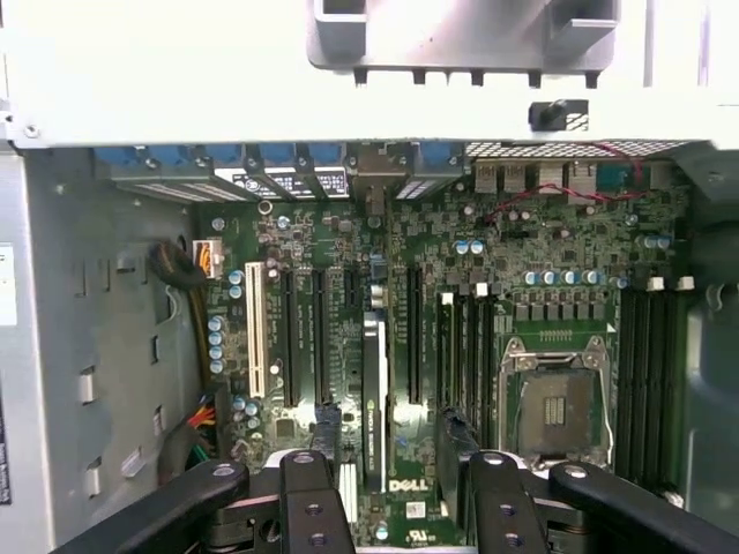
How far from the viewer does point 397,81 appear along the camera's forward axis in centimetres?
30.8

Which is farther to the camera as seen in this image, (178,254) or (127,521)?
(178,254)

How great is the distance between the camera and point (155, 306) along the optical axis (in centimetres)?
24.0

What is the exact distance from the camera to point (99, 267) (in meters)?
0.189

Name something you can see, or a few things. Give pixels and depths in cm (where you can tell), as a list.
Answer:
- green motherboard (554, 264): 30.0 cm
- thin green gpu (374, 392)

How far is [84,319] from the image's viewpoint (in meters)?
0.178

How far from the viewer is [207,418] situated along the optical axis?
0.886 ft

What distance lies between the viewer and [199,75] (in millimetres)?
139

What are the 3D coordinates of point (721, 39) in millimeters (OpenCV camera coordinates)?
(243, -167, 311)

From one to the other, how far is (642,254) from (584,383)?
3.73 inches

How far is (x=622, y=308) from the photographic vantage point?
30.3 centimetres

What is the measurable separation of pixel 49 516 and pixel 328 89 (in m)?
0.174

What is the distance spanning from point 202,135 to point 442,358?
8.36 inches

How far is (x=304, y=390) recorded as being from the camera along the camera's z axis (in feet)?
0.990

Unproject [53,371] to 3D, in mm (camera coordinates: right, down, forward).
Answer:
(-111, 31, 159)

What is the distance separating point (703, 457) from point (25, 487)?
1.216ft

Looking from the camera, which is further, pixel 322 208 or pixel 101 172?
pixel 322 208

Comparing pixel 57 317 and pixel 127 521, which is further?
pixel 57 317
